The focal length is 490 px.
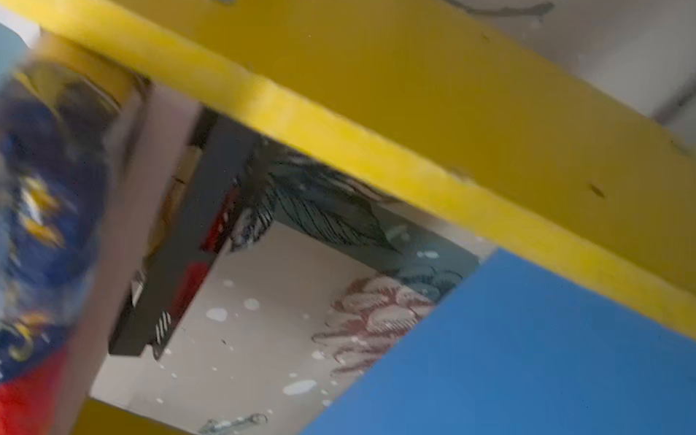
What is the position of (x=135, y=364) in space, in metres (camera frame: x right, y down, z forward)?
(-0.376, 0.245, 0.800)

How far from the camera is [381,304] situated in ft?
2.386

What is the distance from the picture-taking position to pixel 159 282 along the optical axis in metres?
0.456

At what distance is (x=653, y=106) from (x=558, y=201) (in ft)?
1.550

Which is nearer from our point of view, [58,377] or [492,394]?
[58,377]

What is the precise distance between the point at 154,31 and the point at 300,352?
0.728 m

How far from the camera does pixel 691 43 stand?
534 mm

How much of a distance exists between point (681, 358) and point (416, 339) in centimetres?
20.0

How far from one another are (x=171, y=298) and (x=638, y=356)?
0.371 m

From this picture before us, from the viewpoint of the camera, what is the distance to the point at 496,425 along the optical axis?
346 mm

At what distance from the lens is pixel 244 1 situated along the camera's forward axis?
14.0 centimetres

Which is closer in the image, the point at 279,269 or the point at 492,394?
the point at 492,394

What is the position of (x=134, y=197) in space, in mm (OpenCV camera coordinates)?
(-60, -5, 128)

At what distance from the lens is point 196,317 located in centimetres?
73.9

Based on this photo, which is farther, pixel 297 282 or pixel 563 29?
pixel 297 282

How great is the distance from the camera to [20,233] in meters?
0.087

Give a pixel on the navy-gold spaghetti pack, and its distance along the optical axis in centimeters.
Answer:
(33, 211), 8.6 centimeters

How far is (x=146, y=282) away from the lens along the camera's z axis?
0.449m
